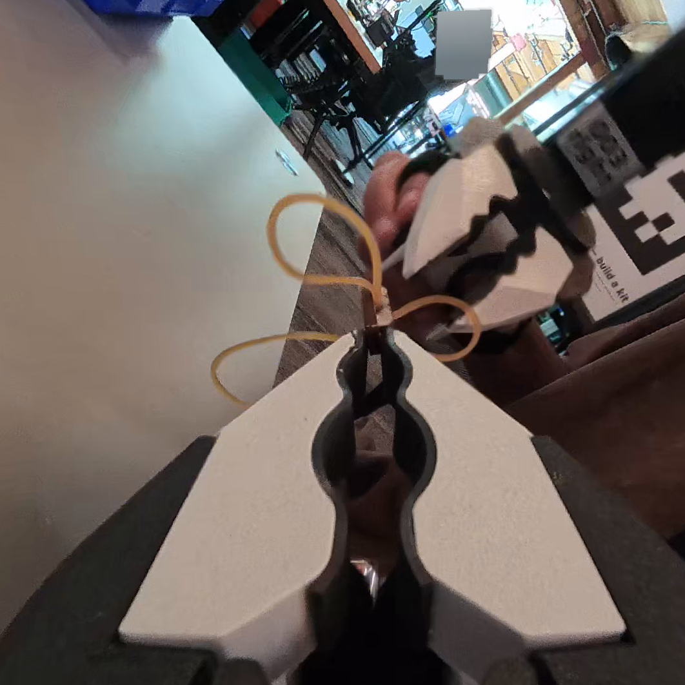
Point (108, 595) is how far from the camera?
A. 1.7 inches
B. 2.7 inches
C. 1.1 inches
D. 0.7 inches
B
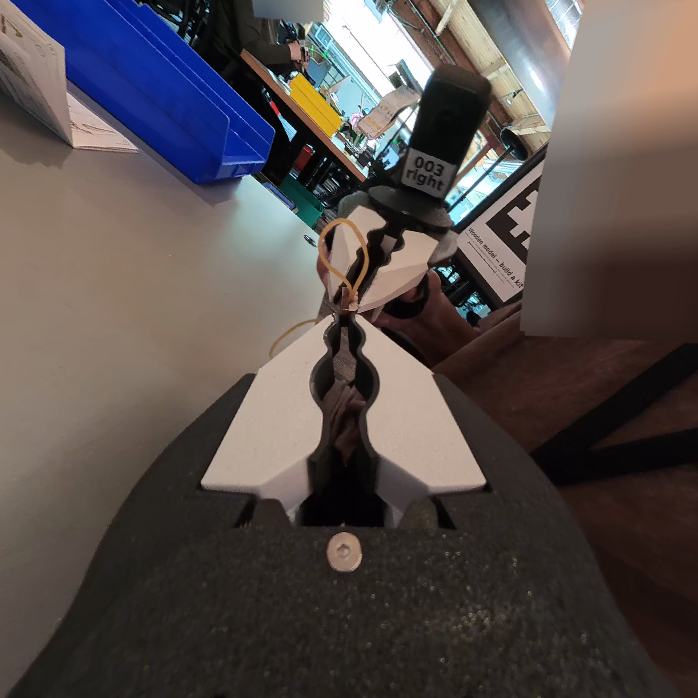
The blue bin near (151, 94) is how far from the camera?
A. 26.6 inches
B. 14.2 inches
B
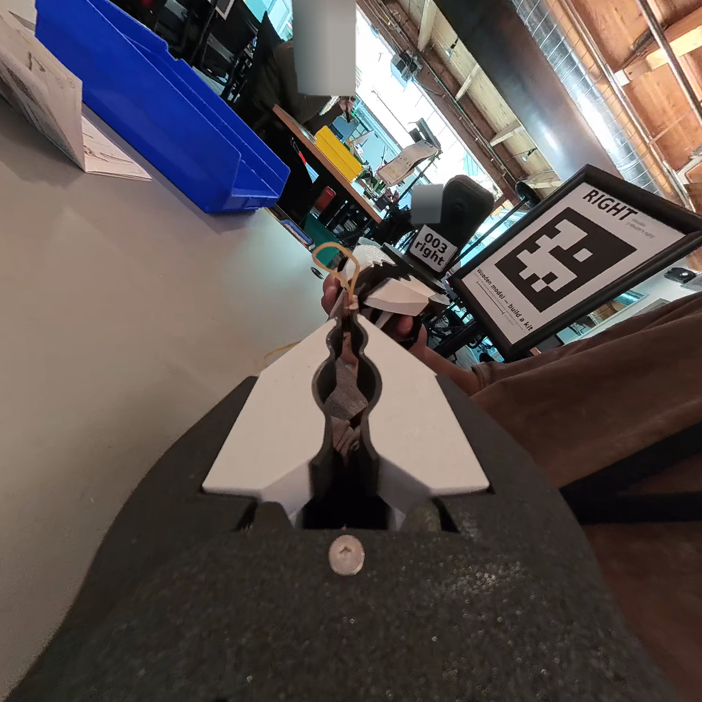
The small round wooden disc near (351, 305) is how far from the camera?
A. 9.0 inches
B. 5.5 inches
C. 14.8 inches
B
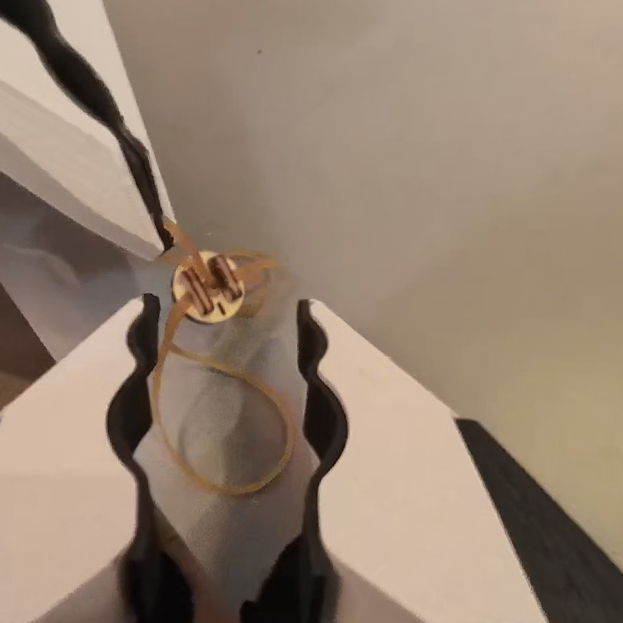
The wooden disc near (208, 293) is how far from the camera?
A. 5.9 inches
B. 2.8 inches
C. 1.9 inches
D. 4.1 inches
A
